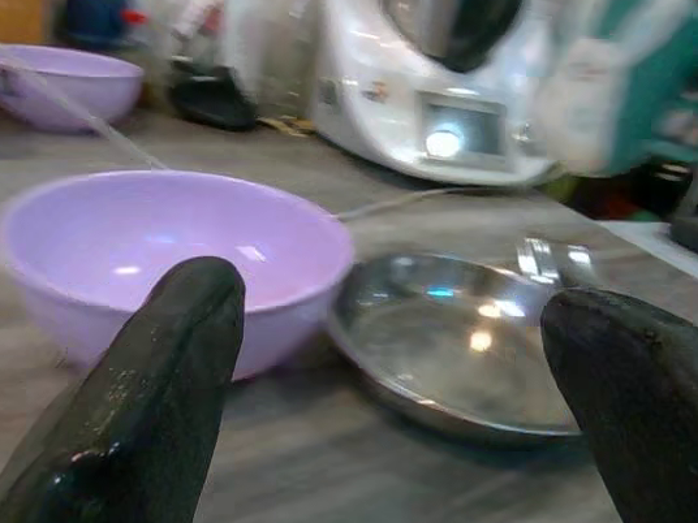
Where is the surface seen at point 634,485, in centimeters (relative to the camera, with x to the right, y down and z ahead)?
(4.1, 3.3, 7.5)

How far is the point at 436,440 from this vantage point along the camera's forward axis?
231mm

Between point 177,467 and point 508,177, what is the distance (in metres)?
0.585

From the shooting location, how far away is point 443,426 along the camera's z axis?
0.725 feet

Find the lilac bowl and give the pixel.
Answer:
(166, 258)

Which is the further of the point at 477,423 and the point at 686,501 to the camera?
the point at 477,423

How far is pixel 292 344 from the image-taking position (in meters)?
0.221

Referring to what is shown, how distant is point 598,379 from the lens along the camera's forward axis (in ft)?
0.276

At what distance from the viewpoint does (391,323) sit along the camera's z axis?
291mm

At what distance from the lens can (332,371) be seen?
0.259 metres

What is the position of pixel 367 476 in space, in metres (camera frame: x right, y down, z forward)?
(0.008, 0.085, 0.208)

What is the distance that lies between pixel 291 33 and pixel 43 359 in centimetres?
57.8

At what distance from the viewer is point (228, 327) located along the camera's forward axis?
91mm

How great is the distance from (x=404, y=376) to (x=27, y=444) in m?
0.215

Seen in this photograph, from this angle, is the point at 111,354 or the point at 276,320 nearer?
the point at 111,354

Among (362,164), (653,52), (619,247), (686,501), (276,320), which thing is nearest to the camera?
(686,501)

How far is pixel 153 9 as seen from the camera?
629 millimetres

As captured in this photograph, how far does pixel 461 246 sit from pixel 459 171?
163 millimetres
